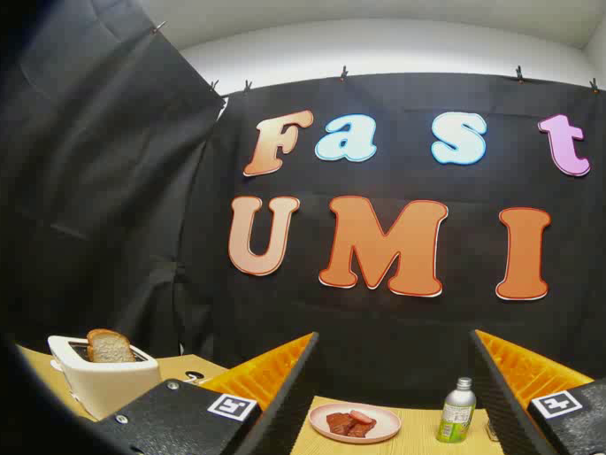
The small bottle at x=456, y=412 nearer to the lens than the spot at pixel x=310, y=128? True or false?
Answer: true
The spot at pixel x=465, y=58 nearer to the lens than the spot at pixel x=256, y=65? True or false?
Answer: true
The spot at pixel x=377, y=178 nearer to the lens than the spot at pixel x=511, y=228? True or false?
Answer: false
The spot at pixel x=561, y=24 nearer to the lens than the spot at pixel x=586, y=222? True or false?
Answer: false
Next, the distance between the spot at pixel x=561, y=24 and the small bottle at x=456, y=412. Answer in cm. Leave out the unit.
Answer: 299.5
